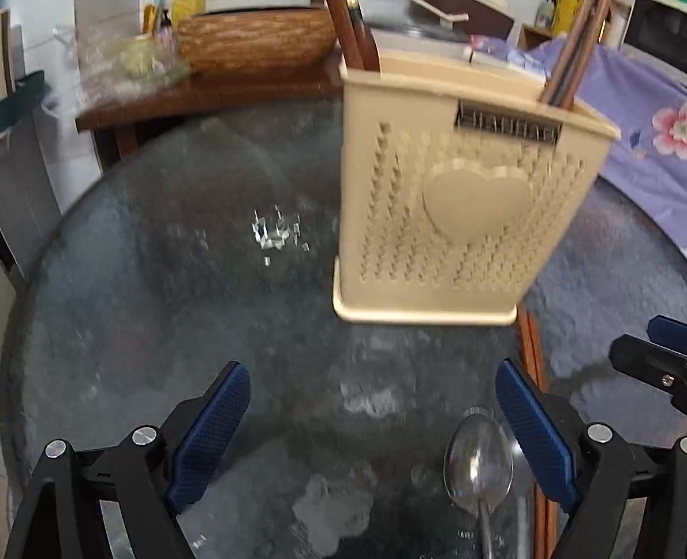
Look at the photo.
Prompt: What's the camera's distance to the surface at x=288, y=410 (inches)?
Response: Approximately 7.6 inches.

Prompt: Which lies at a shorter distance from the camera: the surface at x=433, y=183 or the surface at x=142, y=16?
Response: The surface at x=433, y=183.

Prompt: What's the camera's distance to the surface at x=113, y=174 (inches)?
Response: About 14.1 inches.

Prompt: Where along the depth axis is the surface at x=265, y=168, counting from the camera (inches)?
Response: The camera is 14.7 inches from the surface at x=265, y=168.

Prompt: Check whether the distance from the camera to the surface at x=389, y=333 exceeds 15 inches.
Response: No

